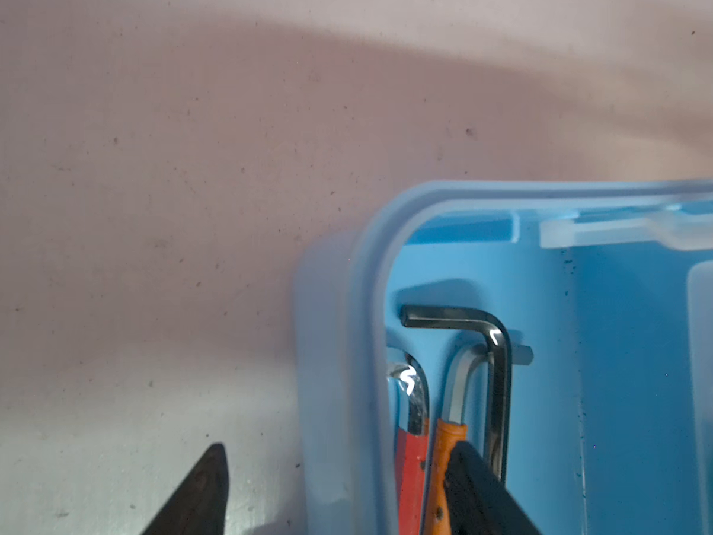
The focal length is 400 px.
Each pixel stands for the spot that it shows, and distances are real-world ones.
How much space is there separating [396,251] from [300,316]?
0.07 m

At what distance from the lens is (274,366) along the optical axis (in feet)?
0.47

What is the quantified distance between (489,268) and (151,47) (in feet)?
0.50

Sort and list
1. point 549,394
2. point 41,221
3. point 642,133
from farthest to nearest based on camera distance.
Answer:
point 642,133 → point 549,394 → point 41,221

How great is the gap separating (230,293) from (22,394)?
0.06 m

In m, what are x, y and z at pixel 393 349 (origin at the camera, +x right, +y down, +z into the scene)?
(0.014, 0.029, 0.159)

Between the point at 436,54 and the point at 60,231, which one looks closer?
the point at 60,231

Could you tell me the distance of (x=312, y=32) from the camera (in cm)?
14.2

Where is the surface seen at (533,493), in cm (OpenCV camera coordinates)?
(8.0, 9.6, 19.3)

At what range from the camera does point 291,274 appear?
143mm

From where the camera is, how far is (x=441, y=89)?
16.7 cm

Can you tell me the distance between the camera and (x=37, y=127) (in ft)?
0.36

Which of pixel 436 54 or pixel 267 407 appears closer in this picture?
pixel 267 407

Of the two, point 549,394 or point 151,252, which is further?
point 549,394

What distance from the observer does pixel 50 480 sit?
0.12 meters

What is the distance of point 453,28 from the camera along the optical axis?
16.9 centimetres

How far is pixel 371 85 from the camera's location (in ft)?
0.50

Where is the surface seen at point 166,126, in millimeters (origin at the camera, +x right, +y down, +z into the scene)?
(-62, -43, 123)

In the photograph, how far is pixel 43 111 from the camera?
0.11 metres

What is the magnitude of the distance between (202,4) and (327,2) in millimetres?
46

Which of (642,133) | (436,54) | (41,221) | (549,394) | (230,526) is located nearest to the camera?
(41,221)

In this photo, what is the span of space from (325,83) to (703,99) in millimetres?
245

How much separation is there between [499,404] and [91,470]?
0.499 ft
